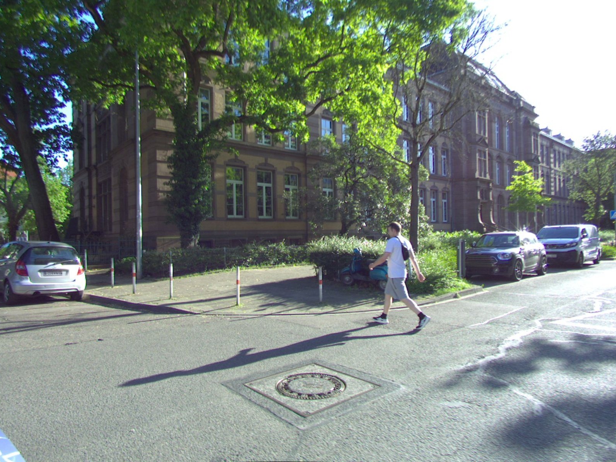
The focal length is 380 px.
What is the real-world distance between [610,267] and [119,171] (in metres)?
24.4

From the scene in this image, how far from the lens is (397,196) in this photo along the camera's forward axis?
23.7 m

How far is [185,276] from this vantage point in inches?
512

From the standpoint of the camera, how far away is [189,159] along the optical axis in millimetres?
16076

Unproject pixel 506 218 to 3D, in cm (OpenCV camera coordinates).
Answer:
(2394, -143, 4816)

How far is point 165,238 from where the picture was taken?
755 inches

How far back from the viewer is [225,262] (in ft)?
47.7

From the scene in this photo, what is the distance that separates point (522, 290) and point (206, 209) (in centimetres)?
1180

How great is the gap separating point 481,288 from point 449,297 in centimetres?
181

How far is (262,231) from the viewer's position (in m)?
23.6

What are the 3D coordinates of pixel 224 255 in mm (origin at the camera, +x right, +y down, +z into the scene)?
(-3208, 922, 14518)

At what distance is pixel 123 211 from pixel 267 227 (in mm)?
8928

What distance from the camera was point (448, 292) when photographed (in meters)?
9.29

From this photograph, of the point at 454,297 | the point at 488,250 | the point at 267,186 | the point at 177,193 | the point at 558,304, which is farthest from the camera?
the point at 267,186

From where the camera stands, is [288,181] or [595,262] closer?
[595,262]

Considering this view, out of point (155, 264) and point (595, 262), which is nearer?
point (155, 264)

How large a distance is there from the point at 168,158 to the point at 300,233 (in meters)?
11.6

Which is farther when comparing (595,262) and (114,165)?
(114,165)

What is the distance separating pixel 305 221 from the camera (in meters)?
26.2

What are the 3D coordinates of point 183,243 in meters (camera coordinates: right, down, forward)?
(-5.37, 0.53, 16.24)

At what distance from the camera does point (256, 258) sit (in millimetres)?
15620

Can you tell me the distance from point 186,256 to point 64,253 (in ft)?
13.4

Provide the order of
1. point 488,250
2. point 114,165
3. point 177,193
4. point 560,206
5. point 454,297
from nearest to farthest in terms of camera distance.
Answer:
point 454,297 → point 488,250 → point 177,193 → point 114,165 → point 560,206
